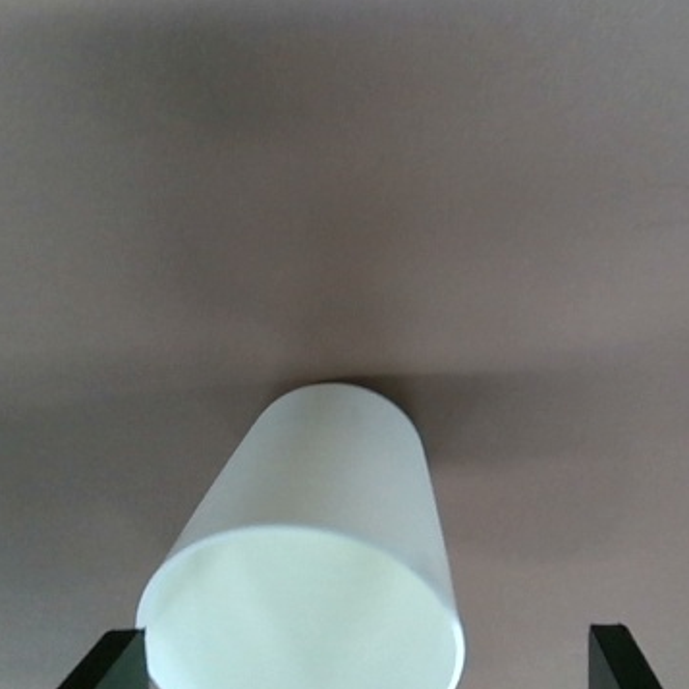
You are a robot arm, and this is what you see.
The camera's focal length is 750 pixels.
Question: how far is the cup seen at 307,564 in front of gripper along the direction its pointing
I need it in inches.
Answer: 2.3 inches

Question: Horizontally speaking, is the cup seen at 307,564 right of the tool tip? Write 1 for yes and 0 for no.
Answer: 0

